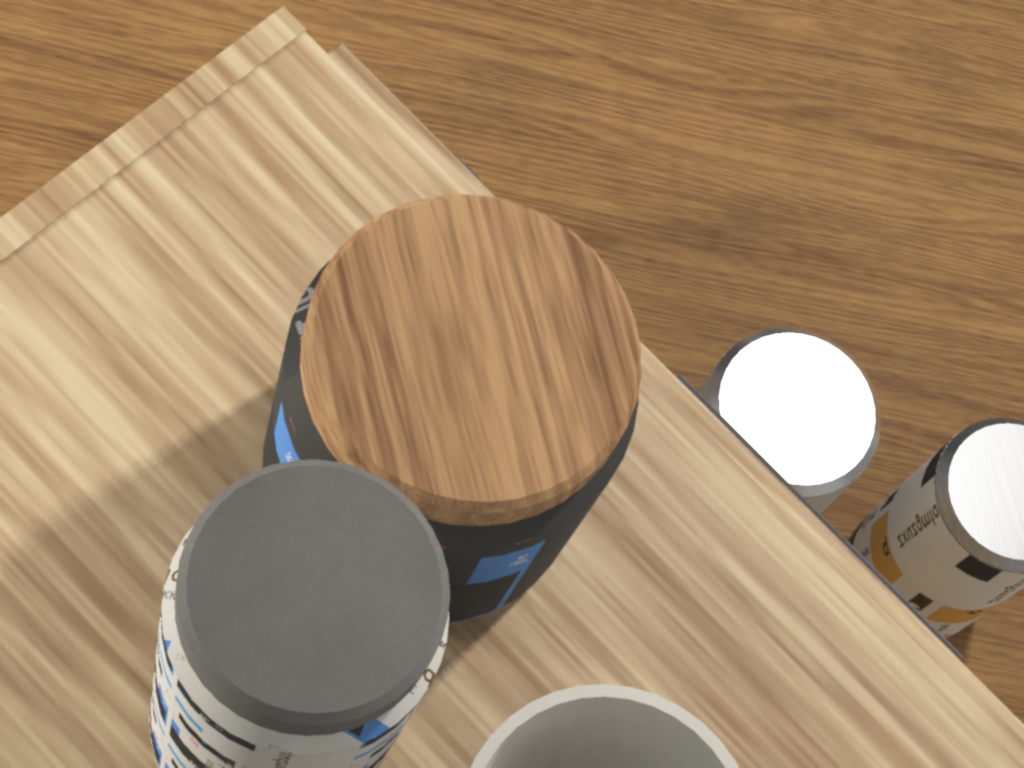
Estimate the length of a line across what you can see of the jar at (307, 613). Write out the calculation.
True size: about 6.2 cm
Edge pixels: (161, 613), (448, 613)
Size in the image = 448 - 161 = 287 px
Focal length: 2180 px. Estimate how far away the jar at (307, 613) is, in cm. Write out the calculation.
Distance = focal length * true size / size in the image = 2180 * 6.2 / 287 = 47.1 cm
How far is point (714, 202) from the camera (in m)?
1.045
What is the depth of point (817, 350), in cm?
90.2
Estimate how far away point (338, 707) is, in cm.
44.5
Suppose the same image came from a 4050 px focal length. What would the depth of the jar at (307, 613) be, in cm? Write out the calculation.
Distance = focal length * true size / size in the image = 4050 * 6.2 / 287 = 87.5 cm
